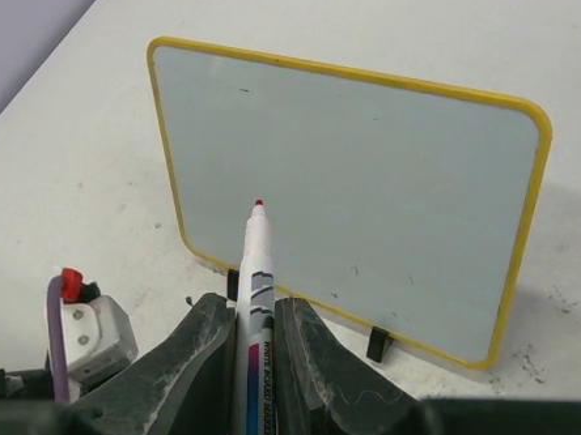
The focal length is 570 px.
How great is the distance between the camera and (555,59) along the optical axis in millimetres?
566

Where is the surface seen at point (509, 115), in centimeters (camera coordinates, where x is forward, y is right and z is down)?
(31.0, 11.7, -5.4)

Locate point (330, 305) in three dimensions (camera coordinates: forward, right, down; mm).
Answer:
(474, 33, 73)

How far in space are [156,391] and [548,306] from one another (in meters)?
0.434

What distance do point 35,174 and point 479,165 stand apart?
56.8 cm

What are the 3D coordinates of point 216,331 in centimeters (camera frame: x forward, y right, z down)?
(10.8, -1.4, 2.2)

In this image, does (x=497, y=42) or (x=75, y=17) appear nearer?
(x=497, y=42)

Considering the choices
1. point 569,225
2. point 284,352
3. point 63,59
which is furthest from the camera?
point 63,59

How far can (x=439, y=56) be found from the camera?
0.610 metres

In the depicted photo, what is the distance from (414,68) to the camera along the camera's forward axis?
0.611 metres

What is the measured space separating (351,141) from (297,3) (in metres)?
0.409

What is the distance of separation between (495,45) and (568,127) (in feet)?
0.414

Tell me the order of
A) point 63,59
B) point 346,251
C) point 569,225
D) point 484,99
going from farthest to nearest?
point 63,59 → point 569,225 → point 346,251 → point 484,99

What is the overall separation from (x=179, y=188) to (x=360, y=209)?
0.593 ft

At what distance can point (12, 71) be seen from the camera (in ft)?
2.663

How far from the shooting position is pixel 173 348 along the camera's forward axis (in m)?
0.096

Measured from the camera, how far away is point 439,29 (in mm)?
630

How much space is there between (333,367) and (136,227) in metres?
0.550

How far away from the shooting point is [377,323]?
1.488 ft

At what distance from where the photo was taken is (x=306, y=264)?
1.516ft

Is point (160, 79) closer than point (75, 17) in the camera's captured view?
Yes

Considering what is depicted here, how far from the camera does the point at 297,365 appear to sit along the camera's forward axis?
3.62 inches
